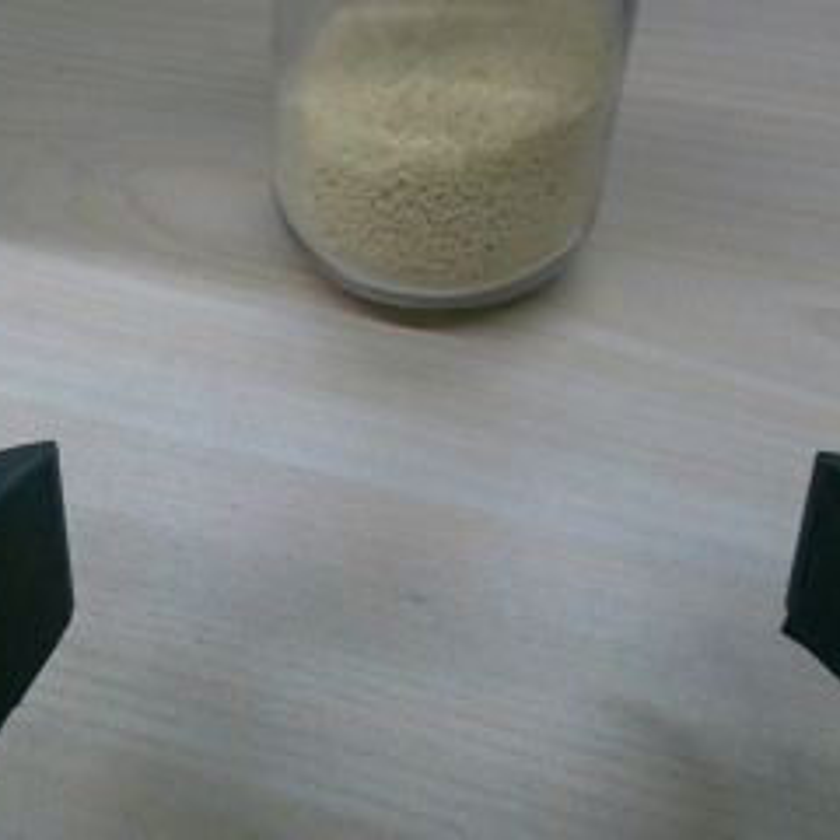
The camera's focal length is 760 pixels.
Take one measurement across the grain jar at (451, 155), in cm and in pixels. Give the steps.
Real size ≈ 8.7 cm
Edge pixels: (274, 155), (607, 155)
Size in the image = 607 − 274 = 333 px
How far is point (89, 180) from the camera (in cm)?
25.6
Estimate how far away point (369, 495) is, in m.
0.180
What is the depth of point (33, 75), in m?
0.299
